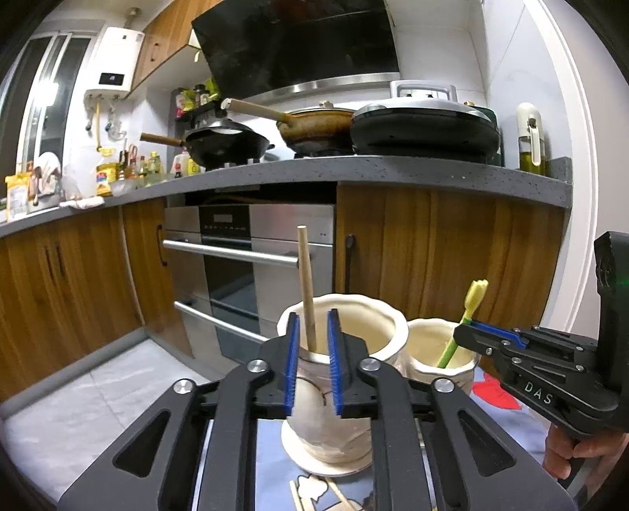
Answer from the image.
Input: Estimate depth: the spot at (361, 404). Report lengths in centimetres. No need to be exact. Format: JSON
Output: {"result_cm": 6}
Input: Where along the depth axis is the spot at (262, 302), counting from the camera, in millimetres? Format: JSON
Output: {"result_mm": 580}
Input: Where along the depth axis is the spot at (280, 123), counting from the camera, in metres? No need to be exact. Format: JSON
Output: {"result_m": 0.65}
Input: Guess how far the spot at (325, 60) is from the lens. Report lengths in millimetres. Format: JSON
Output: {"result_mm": 744}
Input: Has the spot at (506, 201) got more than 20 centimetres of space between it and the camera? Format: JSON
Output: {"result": true}
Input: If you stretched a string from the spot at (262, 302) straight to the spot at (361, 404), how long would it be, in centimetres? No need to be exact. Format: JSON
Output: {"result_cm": 54}
